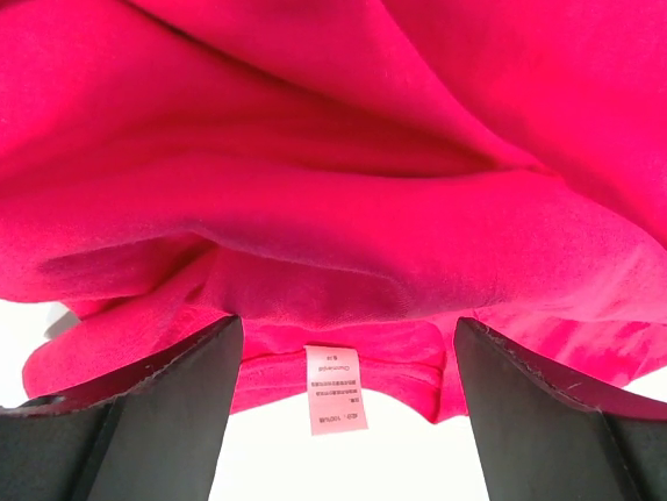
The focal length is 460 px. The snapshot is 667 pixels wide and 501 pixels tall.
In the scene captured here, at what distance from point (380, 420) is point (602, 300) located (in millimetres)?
162

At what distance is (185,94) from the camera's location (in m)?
0.13

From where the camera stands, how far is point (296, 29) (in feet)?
0.40

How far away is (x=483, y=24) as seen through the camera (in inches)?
5.49

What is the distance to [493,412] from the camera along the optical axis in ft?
0.36

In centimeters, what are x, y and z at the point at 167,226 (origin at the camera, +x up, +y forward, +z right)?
(0.6, 11.7, -4.2)

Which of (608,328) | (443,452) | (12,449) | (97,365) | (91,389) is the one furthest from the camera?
(443,452)

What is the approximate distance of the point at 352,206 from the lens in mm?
128

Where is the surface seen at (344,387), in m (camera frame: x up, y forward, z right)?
(-0.063, 0.210, 0.005)

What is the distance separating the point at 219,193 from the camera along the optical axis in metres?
0.12

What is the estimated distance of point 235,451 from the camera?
0.907 feet

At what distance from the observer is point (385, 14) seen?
0.12 meters

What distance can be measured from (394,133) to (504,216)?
0.05 metres

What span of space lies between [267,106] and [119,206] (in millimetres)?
54

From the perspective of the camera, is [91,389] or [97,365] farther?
[97,365]

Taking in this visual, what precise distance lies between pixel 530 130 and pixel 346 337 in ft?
0.39

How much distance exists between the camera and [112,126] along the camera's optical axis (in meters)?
0.13

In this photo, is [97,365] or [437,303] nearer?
[437,303]

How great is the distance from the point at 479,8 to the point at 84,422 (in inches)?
5.71

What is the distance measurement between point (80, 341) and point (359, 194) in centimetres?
11.7

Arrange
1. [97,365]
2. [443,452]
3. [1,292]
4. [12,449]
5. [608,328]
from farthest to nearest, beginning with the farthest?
[443,452] > [608,328] > [97,365] > [1,292] > [12,449]

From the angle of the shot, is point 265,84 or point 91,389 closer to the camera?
point 91,389

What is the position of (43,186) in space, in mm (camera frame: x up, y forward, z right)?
(17, 123, -77)
